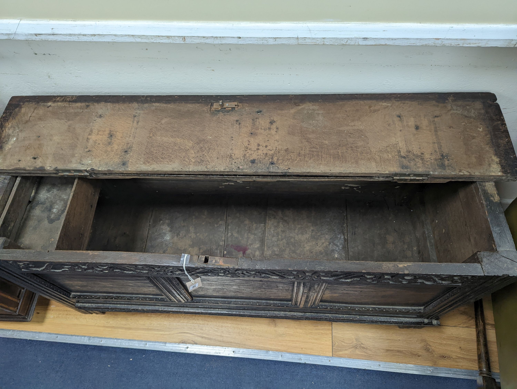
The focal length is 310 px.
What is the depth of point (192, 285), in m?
1.22
